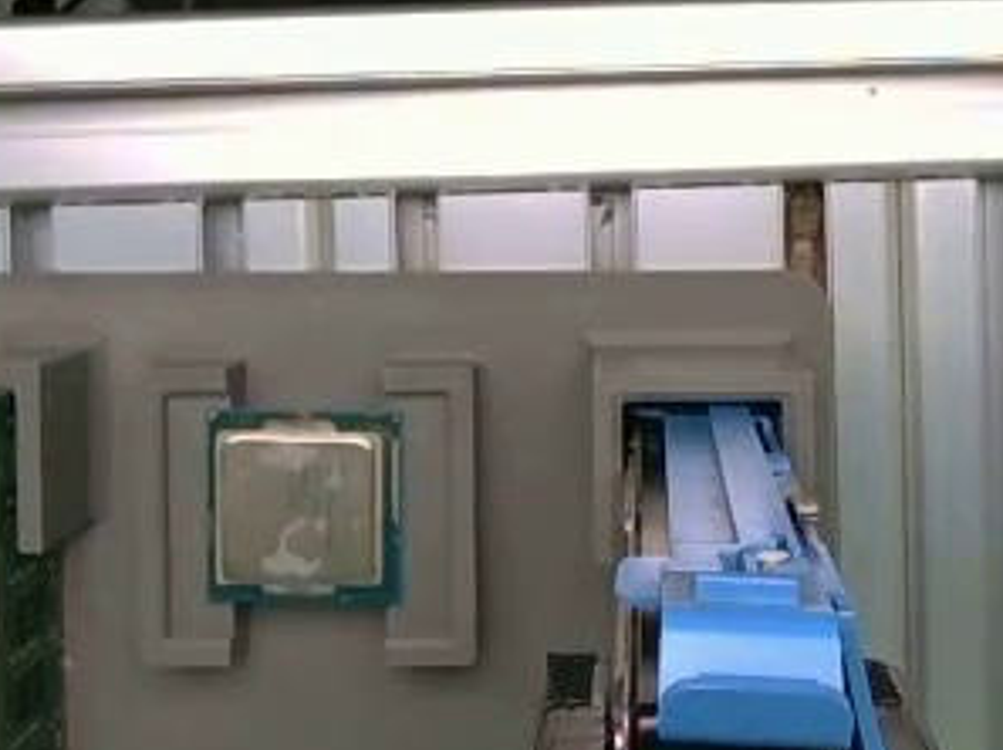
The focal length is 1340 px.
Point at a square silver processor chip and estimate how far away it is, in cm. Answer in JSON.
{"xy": [298, 481], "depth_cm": 25.6}
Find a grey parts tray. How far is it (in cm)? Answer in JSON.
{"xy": [207, 711], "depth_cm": 27.1}
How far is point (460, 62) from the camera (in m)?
0.275
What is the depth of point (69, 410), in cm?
25.7
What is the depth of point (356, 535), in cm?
25.7
